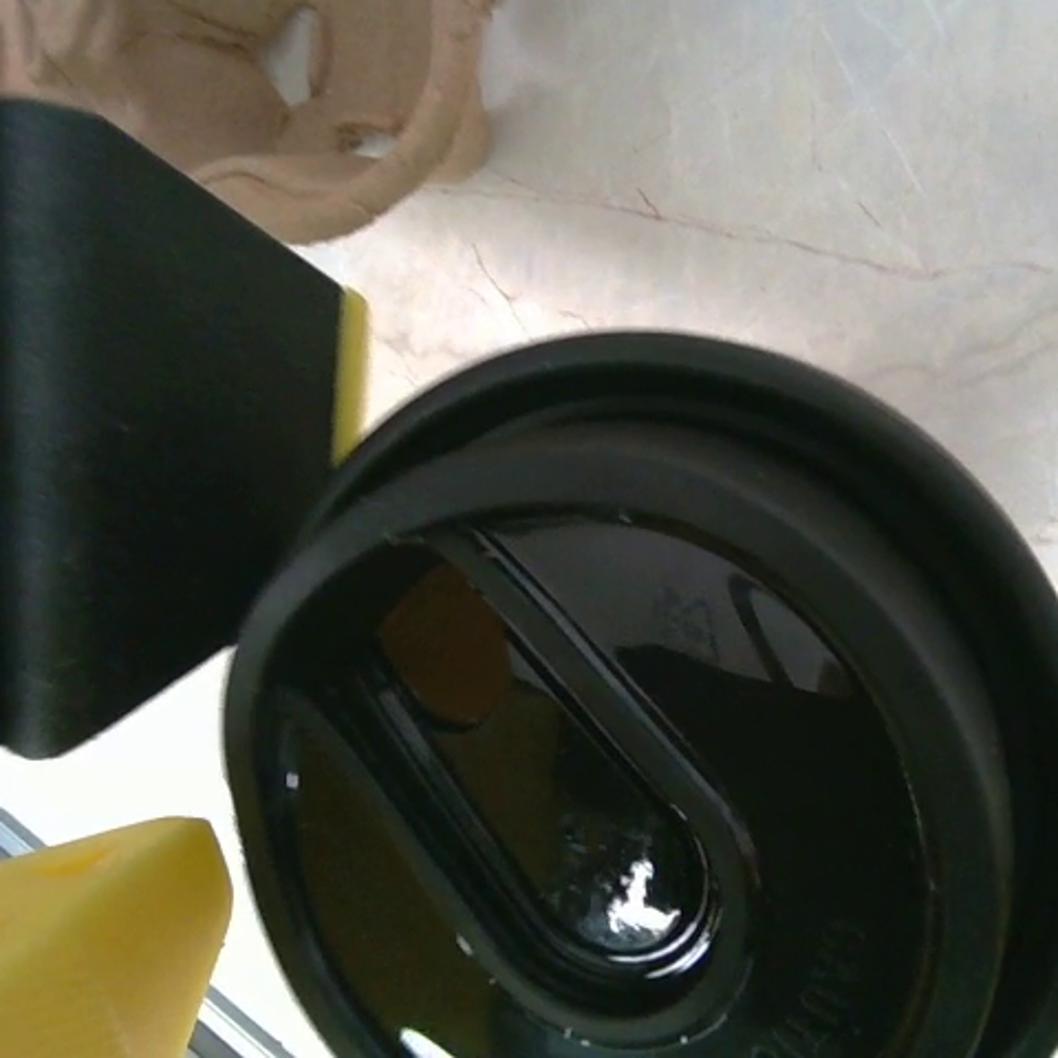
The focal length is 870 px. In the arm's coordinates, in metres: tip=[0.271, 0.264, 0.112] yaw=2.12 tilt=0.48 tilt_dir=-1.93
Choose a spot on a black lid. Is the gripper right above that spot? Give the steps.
Black lid: at (677, 706)
Going straight down, the gripper lands at: (656, 858)
Offset right in the image ≈ 0.008 m
Offset up in the image ≈ 0.022 m
Image right, in the arm's axes = (cos(yaw), sin(yaw)) = (cos(2.12), sin(2.12)) = (-0.522, 0.853)
Image up, in the arm's axes = (-sin(yaw), cos(yaw)) = (-0.853, -0.522)
Move = offset right × image right + offset up × image up = 0.008 × (-0.522, 0.853) + 0.022 × (-0.853, -0.522) = (-0.023, -0.005) m
New position = tip + move = (0.271, 0.264) + (-0.023, -0.005) = (0.248, 0.259) m
Distance to move = √((-0.023)² + (-0.005)²) = 0.024 m
Lined up (within 0.02 m)? 0.024 ≥ 0.02, so no
